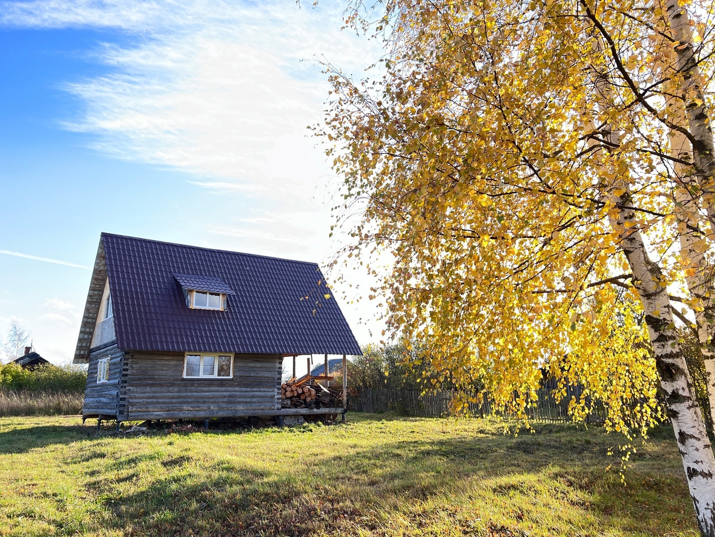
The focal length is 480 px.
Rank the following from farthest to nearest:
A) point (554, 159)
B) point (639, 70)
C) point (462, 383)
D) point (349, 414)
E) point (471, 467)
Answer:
point (349, 414), point (471, 467), point (462, 383), point (639, 70), point (554, 159)

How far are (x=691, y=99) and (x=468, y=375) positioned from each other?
10.9ft

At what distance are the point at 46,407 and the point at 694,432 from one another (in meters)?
28.3

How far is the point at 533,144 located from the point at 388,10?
2.58 meters

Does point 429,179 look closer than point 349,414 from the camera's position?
Yes

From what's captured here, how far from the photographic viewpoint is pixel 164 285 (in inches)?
712

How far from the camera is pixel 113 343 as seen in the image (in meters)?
17.9

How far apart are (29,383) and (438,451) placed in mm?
26830

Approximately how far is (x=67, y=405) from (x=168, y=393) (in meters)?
13.0

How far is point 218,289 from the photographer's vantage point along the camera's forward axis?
18314 mm

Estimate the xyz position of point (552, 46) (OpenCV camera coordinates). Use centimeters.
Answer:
(166, -190, 406)

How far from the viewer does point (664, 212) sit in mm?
4843

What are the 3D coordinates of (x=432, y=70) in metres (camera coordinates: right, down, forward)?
(0.69, -1.83, 4.40)

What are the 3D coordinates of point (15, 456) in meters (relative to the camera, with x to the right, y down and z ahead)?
(-8.30, 4.55, 11.54)

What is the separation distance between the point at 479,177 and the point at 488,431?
1347 centimetres

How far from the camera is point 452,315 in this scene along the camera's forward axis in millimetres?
4112

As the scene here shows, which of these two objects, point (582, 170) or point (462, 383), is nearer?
point (582, 170)

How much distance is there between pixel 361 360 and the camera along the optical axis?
2748 cm

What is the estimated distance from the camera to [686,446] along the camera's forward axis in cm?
465

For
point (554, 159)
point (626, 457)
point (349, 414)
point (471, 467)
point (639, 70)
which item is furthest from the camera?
point (349, 414)

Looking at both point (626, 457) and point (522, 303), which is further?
point (626, 457)

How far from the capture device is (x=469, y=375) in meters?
5.40

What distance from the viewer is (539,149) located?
11.7ft
